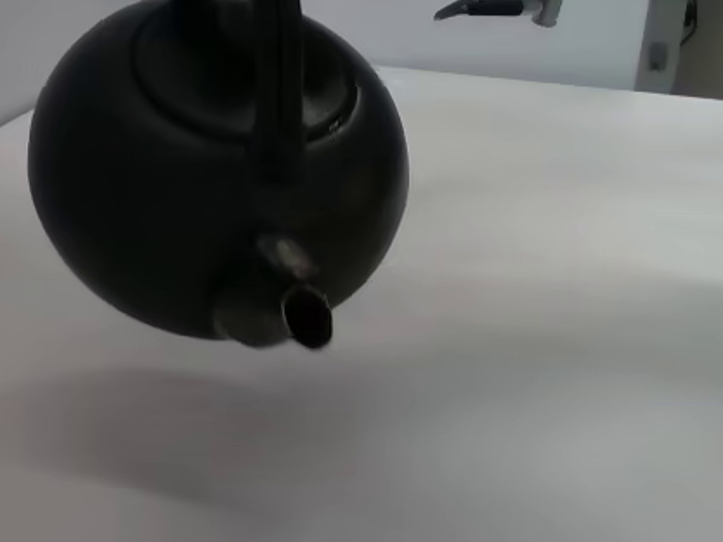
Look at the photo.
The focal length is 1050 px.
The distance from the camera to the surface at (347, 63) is 34.1 cm.
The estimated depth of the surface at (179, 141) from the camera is 30.6 cm.
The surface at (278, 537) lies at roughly 35.5 cm from the camera.
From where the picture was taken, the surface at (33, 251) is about 53.1 cm away.
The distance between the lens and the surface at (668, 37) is 174.4 cm.
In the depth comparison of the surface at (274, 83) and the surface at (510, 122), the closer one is the surface at (274, 83).
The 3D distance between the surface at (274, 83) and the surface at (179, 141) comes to 3.8 cm.
